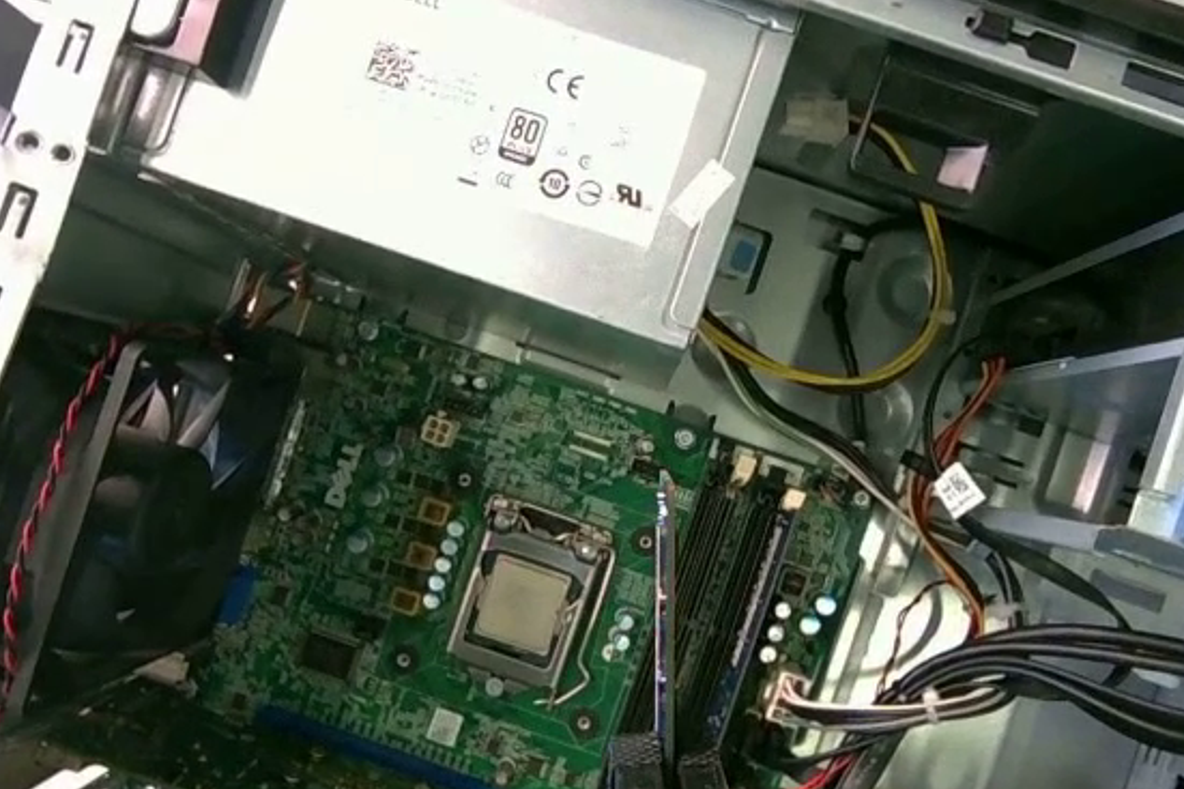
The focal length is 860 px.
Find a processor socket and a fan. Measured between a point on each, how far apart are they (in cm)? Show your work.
Processor socket: pixel (540, 575), depth ≈ 32.8 cm
Fan: pixel (168, 452), depth ≈ 23.1 cm
Gap across the image ≈ 10.5 cm
Depth gap = 32.8 − 23.1 = 9.7 cm
Straight-line distance = √(gap across the image² + depth gap²) = √(10.5² + 9.7²) = 14.3 cm
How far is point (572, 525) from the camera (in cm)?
33.0
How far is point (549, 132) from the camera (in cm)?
19.3
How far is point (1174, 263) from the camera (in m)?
0.212
